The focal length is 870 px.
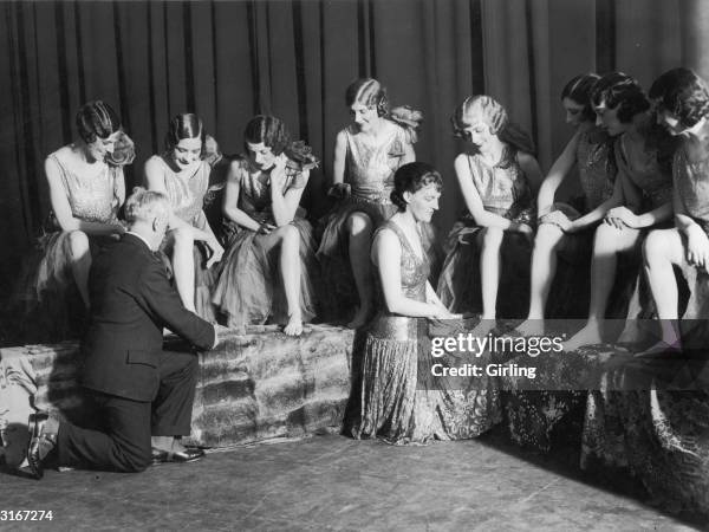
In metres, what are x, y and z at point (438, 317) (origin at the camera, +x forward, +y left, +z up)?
(3.51, -0.34, -0.21)

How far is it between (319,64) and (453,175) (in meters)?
0.99

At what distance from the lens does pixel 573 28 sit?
4.31 m

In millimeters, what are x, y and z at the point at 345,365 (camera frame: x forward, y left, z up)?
(3728, 38, -427)

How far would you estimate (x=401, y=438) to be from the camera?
350 cm

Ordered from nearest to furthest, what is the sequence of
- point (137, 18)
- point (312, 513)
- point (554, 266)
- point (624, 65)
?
point (312, 513) → point (554, 266) → point (624, 65) → point (137, 18)

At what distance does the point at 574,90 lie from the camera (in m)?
3.60

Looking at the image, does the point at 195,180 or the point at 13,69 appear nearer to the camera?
the point at 195,180

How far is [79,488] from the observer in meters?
3.04

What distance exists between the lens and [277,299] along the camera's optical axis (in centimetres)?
391

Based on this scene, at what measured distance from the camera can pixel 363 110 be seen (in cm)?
410

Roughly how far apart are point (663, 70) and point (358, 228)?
1614 mm

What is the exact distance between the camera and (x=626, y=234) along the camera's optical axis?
3.27 m

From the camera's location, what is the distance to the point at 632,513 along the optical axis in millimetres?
2694

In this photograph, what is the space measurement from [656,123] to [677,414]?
47.3 inches

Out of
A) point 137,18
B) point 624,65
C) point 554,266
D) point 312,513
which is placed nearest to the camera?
point 312,513

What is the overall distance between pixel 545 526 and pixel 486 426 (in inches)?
37.4

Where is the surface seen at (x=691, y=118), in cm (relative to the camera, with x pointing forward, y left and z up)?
(289, -112, 49)

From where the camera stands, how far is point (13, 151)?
5.42 m

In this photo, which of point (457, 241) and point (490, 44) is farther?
point (490, 44)

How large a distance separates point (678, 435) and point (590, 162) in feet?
4.35

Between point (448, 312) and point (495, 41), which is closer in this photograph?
point (448, 312)

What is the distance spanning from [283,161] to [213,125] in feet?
4.54
